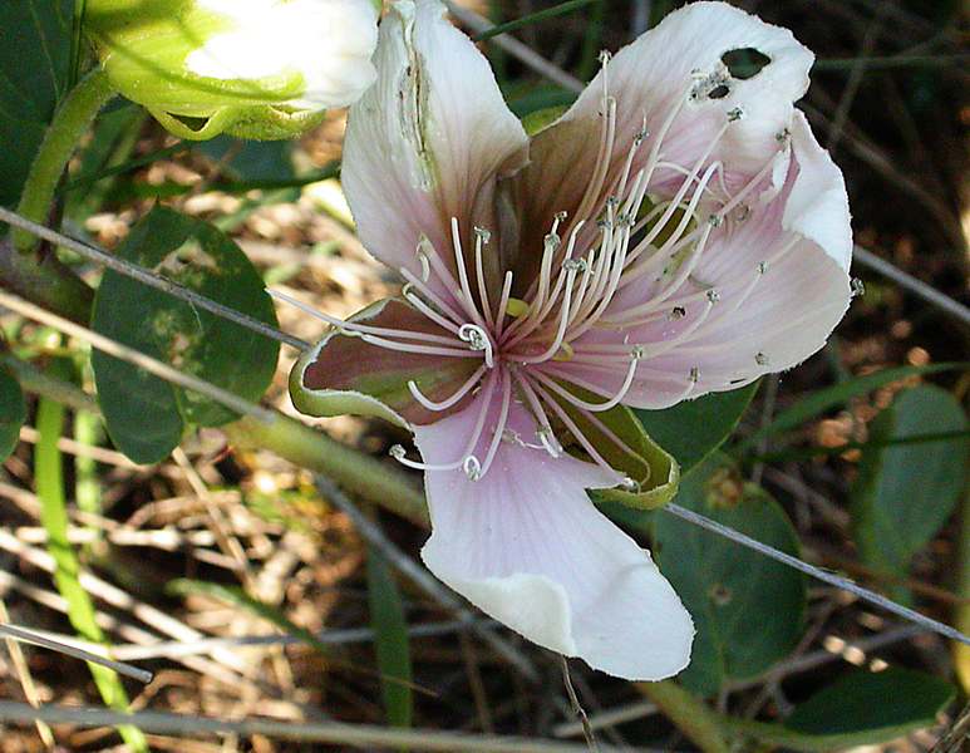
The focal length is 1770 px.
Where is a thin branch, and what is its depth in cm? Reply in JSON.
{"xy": [422, 576], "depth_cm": 26.3}
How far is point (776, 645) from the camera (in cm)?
24.1
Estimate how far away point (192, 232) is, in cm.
20.9
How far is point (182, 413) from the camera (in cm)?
21.1
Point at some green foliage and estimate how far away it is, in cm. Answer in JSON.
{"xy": [180, 334], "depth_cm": 21.1}
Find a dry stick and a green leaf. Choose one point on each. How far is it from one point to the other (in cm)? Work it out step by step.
Dry stick: at (285, 639), depth: about 24.0 cm
Green leaf: at (68, 559), depth: about 23.5 cm
Gap across the image: about 3.0 cm
Depth gap = 24.0 - 23.5 = 0.5 cm
Distance = sqrt(gap across the image^2 + depth gap^2) = sqrt(3.0^2 + 0.5^2) = 3.0 cm
